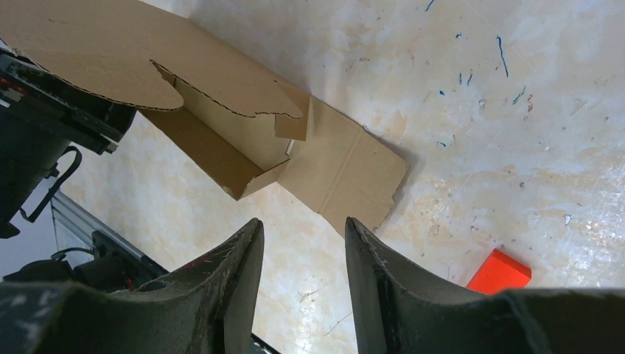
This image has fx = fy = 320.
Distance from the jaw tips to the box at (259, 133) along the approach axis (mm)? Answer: 152
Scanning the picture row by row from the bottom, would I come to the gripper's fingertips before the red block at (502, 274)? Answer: no
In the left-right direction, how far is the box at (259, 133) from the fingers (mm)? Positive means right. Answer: -48
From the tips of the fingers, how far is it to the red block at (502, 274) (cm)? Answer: 14.4
